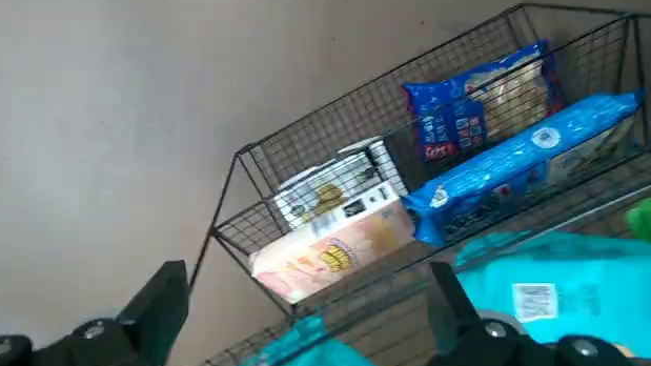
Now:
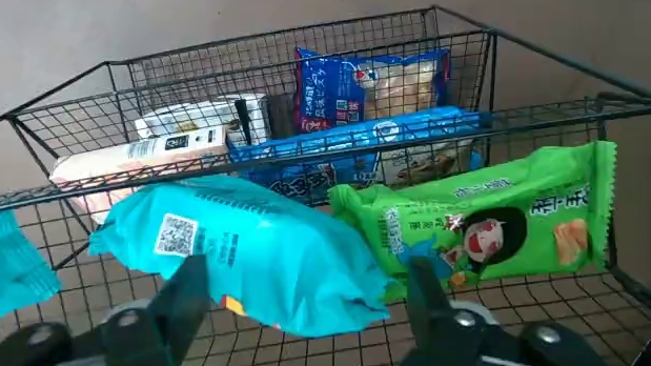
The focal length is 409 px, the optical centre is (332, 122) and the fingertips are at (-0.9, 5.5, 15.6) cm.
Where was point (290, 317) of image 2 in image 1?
out of view
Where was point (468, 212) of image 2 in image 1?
out of view
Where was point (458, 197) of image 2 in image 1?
out of view
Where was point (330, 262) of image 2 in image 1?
out of view
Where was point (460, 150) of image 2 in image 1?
[623, 134]
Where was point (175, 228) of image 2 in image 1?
[531, 295]
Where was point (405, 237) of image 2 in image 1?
out of view
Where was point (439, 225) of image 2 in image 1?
out of view
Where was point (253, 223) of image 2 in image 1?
[602, 269]
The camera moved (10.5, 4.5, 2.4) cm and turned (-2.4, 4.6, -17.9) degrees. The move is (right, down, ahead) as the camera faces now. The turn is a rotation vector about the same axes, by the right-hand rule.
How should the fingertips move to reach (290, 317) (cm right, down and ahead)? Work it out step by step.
Match in image 1: out of view, so can't triangulate
Depth ≈ 13.9 cm
Right of the camera = (x - centre x) · depth / focal length = (290 - 332) · 13.9 / 409 = -1.4 cm
Down from the camera = (y - centre y) · depth / focal length = (317 - 122) · 13.9 / 409 = 6.6 cm
From the fingertips = (right, down, depth) - fingertips = (-1.4, 6.6, 13.9) - (-0.9, 5.5, 15.6) = (-0.5, 1.1, -1.7) cm
Is that point where the fingertips would close? maybe
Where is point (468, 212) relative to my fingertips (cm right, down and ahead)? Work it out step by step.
Match in image 1: out of view, so can't triangulate
Depth ≈ 16.4 cm
Right of the camera = (x - centre x) · depth / focal length = (468 - 332) · 16.4 / 409 = 5.5 cm
Down from the camera = (y - centre y) · depth / focal length = (212 - 122) · 16.4 / 409 = 3.6 cm
From the fingertips = (right, down, depth) - fingertips = (5.5, 3.6, 16.4) - (-0.9, 5.5, 15.6) = (6.4, -1.9, 0.8) cm
Is that point where the fingertips would close? no
